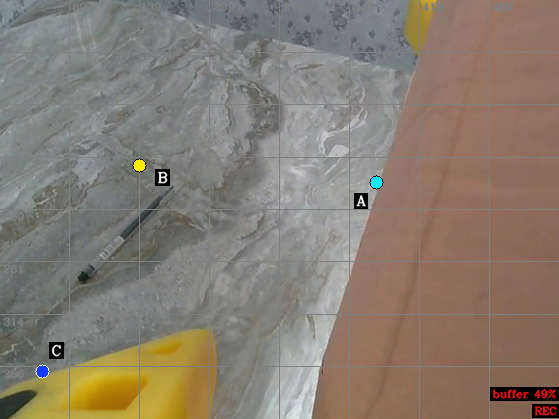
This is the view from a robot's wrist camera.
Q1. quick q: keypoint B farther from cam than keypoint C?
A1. yes

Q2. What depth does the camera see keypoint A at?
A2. 50.8 centimetres

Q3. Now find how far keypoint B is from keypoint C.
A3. 22.8 centimetres

